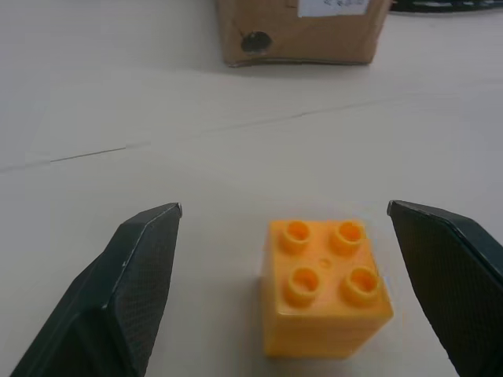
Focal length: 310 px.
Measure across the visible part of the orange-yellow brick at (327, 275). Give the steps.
Real size ≈ 4.5 cm
Opposite edges: (327, 221), (327, 357)
Size in pixels = 357 - 221 = 136 px
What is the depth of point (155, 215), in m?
0.081
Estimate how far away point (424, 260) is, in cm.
7.9
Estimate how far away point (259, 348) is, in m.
0.104
